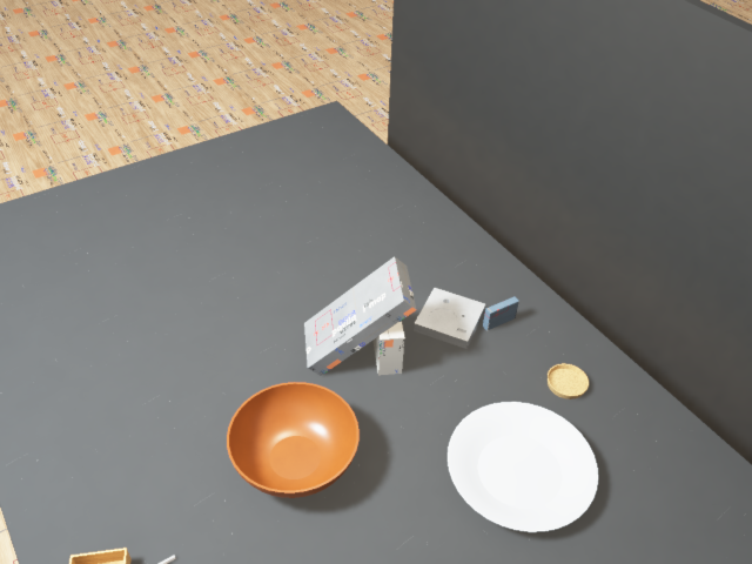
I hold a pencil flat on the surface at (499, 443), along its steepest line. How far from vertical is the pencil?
~89°
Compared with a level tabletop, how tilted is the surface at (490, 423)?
~29°
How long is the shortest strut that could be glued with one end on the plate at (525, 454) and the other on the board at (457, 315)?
~12.7 centimetres
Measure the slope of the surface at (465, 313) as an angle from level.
~0°
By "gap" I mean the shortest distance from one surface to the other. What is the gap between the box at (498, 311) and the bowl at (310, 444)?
~29.3 centimetres
